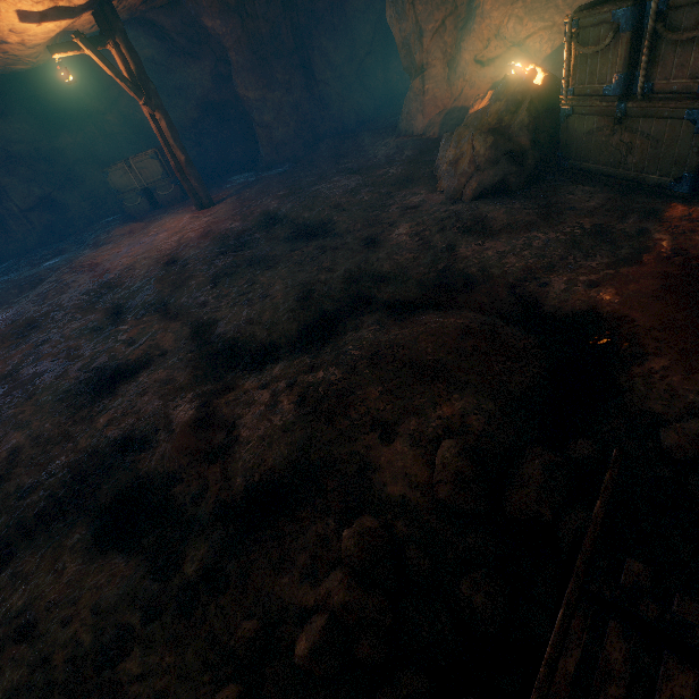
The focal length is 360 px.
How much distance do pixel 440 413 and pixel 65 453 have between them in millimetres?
3718

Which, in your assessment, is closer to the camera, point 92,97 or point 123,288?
point 123,288

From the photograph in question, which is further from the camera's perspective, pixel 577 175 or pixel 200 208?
pixel 200 208

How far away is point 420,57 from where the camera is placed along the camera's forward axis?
28.6ft

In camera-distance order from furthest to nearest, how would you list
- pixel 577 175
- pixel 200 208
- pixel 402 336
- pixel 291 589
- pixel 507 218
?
pixel 200 208
pixel 577 175
pixel 507 218
pixel 402 336
pixel 291 589

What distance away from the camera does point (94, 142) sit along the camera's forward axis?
49.7 ft

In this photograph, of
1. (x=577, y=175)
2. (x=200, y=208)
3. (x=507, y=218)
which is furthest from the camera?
(x=200, y=208)

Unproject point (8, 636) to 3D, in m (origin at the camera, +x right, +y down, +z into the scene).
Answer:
(-2.11, 1.77, 2.24)

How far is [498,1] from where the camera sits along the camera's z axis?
723 cm

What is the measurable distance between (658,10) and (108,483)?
677 centimetres

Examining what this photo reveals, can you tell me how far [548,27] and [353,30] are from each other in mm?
10468

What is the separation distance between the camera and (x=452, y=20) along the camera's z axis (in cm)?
827

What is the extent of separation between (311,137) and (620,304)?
12931 millimetres

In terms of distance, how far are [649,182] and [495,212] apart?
168 cm

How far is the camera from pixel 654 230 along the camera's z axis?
12.0 ft

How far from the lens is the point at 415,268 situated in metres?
4.54

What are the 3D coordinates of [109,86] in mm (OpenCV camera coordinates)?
(-9205, -10072, 13966)

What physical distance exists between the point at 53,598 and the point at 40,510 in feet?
3.60

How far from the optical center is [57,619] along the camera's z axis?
222 centimetres

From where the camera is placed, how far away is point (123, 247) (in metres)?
9.96

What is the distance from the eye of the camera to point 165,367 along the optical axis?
172 inches

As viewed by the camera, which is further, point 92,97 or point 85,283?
point 92,97

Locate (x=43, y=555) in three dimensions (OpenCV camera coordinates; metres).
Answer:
(-2.26, 1.52, 2.67)
